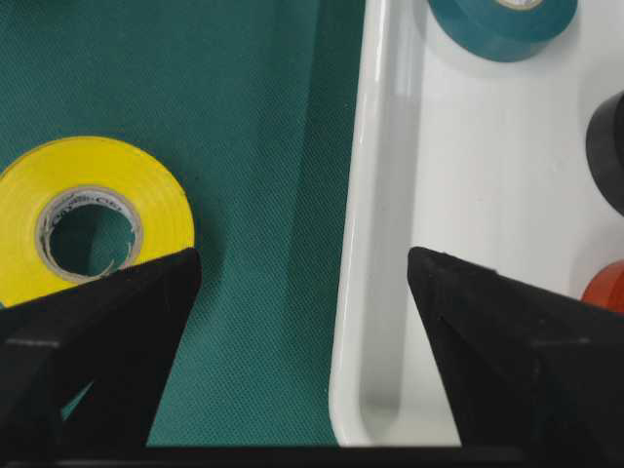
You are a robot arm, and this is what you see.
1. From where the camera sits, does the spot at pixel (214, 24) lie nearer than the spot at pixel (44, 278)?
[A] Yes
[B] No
[B] No
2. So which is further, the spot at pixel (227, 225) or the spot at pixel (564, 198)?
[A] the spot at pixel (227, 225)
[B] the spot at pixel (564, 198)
[B] the spot at pixel (564, 198)
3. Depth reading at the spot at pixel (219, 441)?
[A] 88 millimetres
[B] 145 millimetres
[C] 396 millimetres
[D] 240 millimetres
[D] 240 millimetres
